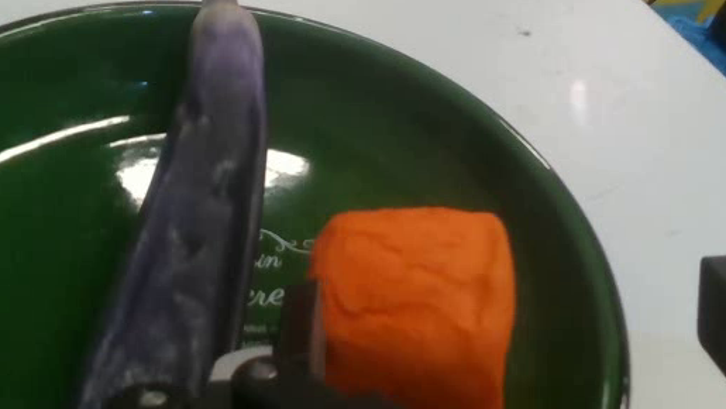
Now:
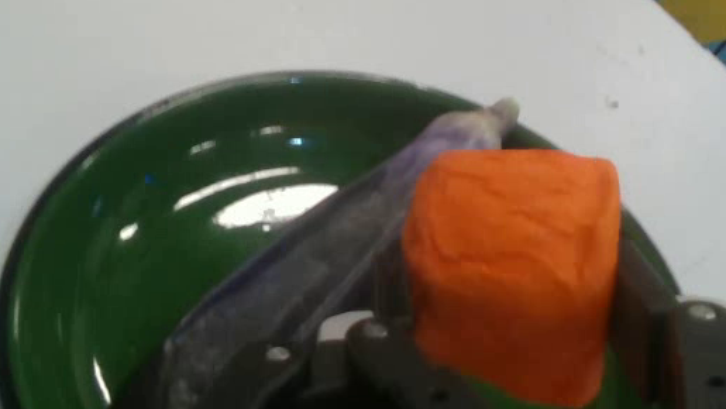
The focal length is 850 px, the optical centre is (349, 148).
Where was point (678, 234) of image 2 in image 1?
[586, 165]
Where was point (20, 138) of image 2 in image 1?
out of view
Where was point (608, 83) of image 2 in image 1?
[521, 14]
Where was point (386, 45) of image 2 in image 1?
out of view
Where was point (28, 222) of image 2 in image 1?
out of view
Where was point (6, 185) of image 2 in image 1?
out of view
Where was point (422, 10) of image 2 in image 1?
out of view
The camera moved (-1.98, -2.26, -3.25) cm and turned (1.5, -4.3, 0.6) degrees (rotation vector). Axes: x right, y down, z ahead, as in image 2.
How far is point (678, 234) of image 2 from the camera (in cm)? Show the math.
Same point in image 1: (586, 165)
Lens distortion: small
Without the rotation = (586, 165) rotated by (-1.5, 4.3, -0.6) degrees = (657, 185)
Disparity in y = 185 − 234 = -49 px
Pixels from centre = 185 − 148 = 37 px
Depth = (focal length × move down − pixels from centre × move ahead) / disparity = (850 × (-2.26) − 37 × (-3.25)) / (-49) = (-1921 − (-120.25)) / (-49) = -1800.75 / (-49) = 36.8 cm
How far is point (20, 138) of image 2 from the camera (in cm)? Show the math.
Same point in image 1: out of view, so can't triangulate
Depth ≈ 35.3 cm
